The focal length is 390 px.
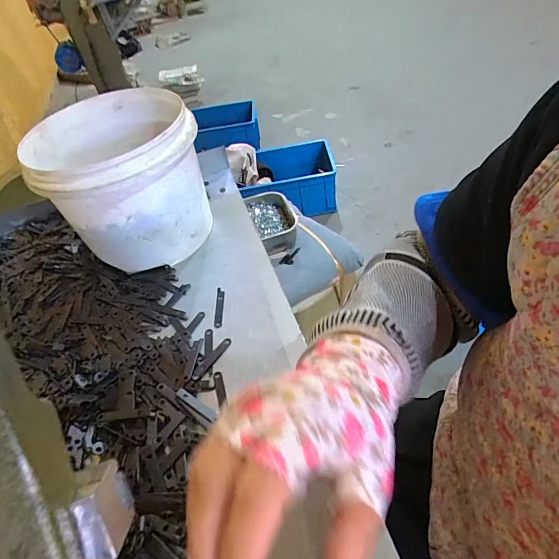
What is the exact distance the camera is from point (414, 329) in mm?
292

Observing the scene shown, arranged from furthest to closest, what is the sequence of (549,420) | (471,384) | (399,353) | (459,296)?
(459,296)
(471,384)
(399,353)
(549,420)

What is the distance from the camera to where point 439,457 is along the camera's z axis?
391 millimetres

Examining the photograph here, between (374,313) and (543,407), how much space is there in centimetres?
10.8

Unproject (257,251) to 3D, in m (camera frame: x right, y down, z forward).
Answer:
(-0.028, -0.034, 0.488)

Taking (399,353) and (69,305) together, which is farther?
(69,305)

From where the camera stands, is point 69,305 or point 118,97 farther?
point 118,97

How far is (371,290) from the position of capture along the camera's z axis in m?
0.307

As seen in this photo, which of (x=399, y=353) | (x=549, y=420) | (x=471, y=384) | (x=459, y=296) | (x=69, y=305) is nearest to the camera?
(x=549, y=420)

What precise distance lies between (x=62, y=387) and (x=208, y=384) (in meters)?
0.138

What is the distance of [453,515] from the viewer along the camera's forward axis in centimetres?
35.5

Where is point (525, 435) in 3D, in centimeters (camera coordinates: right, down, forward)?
(14.7, 9.3, 23.6)

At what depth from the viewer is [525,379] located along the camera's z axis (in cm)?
22.7

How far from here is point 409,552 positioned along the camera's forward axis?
0.402 metres

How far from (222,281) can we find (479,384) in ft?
0.932

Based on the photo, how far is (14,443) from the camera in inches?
3.80

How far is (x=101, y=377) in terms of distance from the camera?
1.250 ft

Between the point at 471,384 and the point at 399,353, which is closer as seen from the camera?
the point at 399,353

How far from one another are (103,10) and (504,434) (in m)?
2.667

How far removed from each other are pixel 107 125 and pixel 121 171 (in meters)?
0.180

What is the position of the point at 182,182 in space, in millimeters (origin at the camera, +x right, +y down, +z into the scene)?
(-110, -110, 444)

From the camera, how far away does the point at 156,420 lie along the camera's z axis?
1.131ft

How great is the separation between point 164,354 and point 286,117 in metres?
2.424
